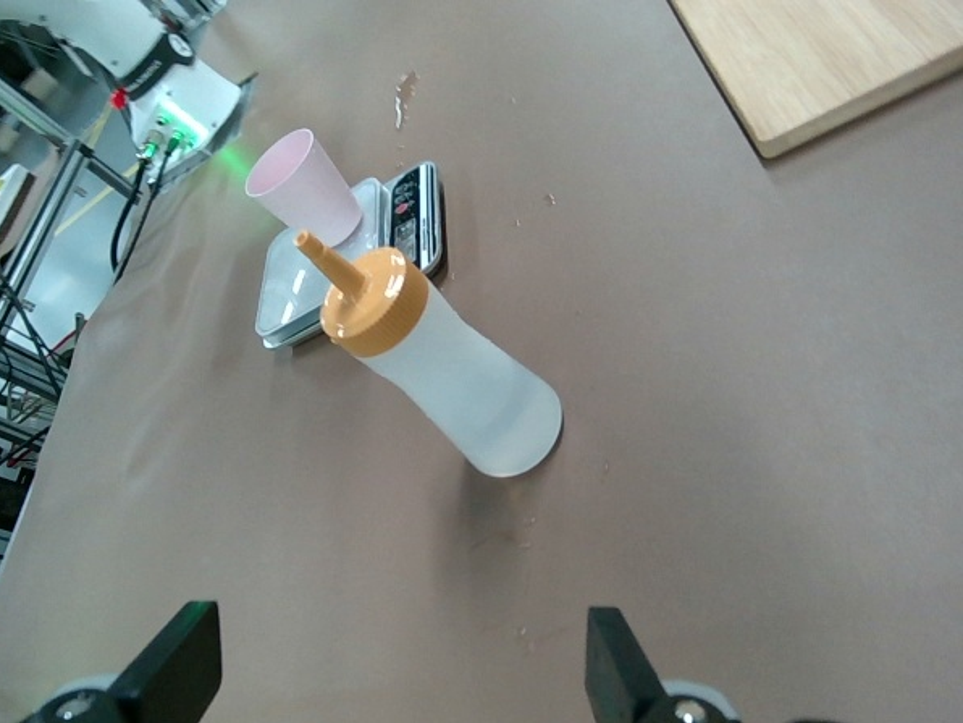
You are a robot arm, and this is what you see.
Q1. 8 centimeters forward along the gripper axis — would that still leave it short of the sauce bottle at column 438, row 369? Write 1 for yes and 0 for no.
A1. 1

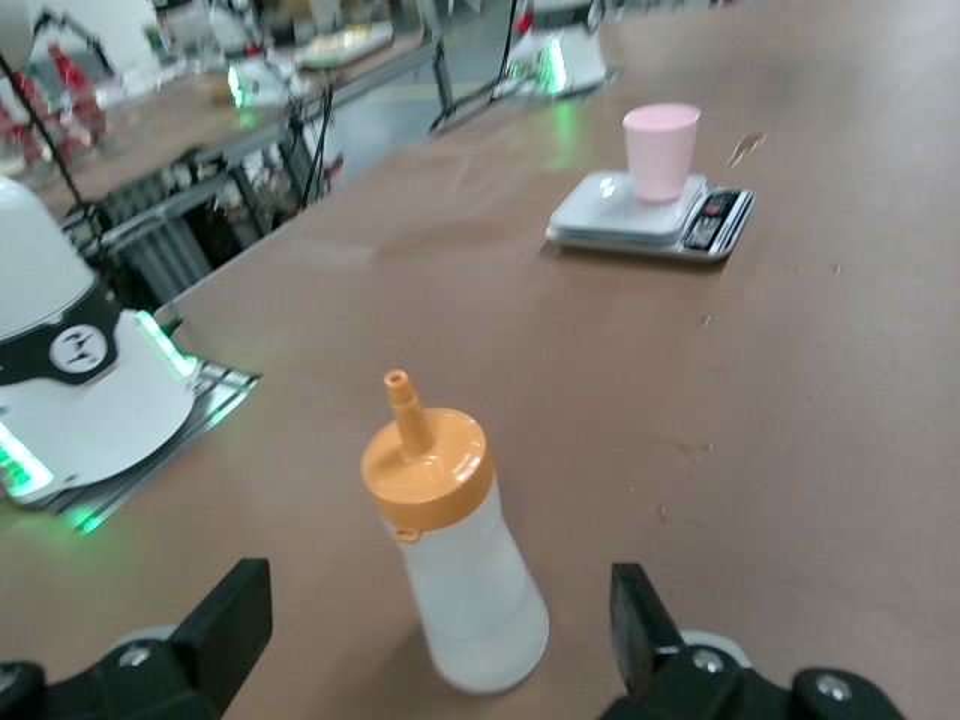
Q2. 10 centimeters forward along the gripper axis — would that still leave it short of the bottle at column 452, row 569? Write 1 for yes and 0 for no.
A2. 0

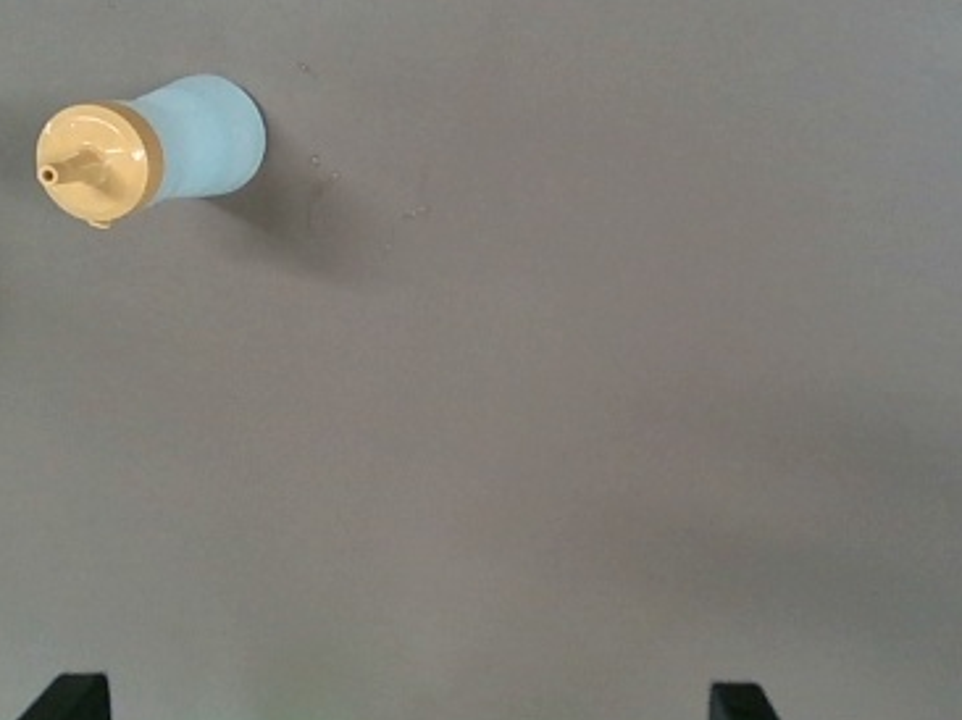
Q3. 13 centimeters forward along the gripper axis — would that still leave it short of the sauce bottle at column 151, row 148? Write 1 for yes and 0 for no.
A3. 1

